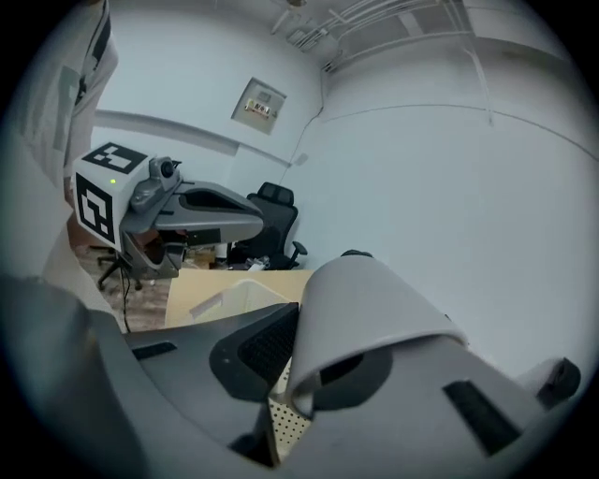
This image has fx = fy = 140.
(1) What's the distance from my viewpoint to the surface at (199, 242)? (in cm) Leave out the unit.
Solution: 12.1
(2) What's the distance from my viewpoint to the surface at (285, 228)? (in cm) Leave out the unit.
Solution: 138.8
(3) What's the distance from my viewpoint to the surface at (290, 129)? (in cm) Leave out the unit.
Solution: 143.5
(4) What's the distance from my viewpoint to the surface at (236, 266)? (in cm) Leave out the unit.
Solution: 110.4
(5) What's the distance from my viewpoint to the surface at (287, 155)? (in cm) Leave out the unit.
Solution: 156.5
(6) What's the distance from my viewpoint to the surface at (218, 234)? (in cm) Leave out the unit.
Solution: 12.6
